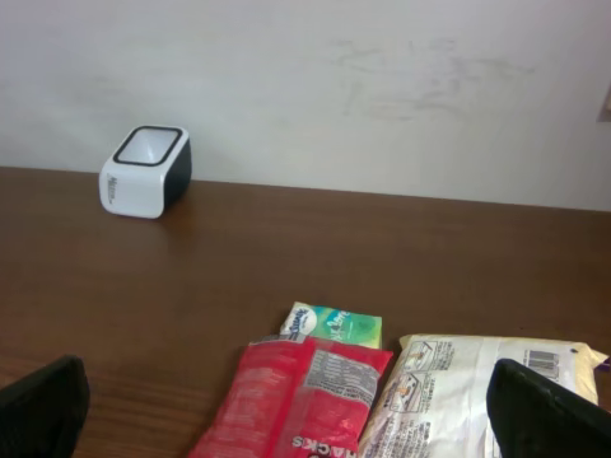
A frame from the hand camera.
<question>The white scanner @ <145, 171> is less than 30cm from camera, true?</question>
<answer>No.</answer>
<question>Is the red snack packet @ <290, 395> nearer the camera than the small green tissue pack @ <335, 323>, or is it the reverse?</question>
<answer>red snack packet</answer>
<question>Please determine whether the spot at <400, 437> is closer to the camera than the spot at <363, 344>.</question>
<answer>Yes.</answer>
